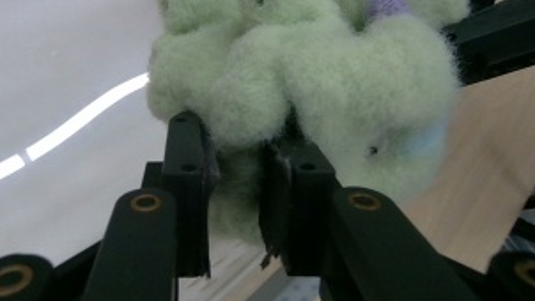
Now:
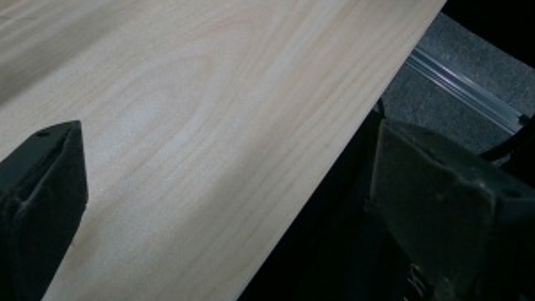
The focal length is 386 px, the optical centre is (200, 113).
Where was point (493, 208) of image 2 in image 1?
on the gripper
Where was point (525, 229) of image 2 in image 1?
on the gripper
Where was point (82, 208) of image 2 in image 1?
out of view
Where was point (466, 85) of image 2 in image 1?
hidden
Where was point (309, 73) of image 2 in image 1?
hidden
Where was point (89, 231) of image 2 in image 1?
out of view
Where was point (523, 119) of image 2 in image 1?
hidden
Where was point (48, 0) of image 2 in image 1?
hidden
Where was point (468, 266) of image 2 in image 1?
on the gripper
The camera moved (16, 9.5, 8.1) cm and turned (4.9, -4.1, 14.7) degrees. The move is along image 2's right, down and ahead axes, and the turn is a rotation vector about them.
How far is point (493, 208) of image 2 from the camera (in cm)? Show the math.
Same point in image 1: it moves with the camera, so can't triangulate
Estimated depth ≈ 5.9 cm
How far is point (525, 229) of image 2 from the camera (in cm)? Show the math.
Same point in image 1: it moves with the camera, so can't triangulate
Estimated depth ≈ 5.8 cm
